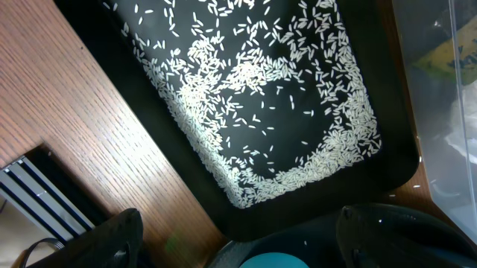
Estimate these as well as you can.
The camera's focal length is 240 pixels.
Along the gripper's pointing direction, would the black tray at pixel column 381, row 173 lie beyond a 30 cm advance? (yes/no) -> no
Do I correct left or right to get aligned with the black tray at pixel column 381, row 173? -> right
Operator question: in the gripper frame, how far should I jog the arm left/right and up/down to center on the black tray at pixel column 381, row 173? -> 13.2 cm to the right, 6.0 cm down
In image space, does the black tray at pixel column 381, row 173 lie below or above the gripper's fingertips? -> above
